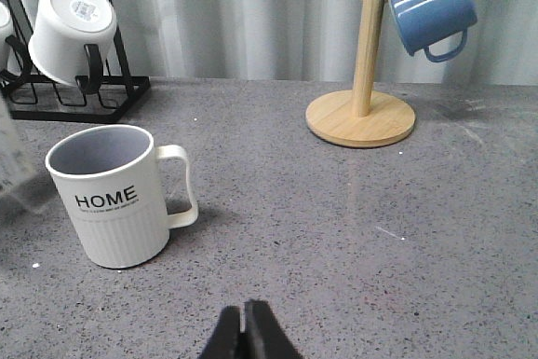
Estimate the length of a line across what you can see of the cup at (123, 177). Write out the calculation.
Physical span ≈ 11.6 cm
Endpoints: (100, 126), (158, 252)
Apparent span = √((158 - 100)² + (252 - 126)²) = 139 px
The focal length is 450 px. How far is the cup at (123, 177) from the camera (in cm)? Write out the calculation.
Distance = focal length · physical span / apparent span = 450 · 11.6 / 139 = 37.6 cm
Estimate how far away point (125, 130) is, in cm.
38.0
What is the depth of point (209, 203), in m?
0.453
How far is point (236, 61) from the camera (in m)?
0.709
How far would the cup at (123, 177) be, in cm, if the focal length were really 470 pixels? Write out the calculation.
Distance = focal length · physical span / apparent span = 470 · 11.6 / 139 = 39.2 cm
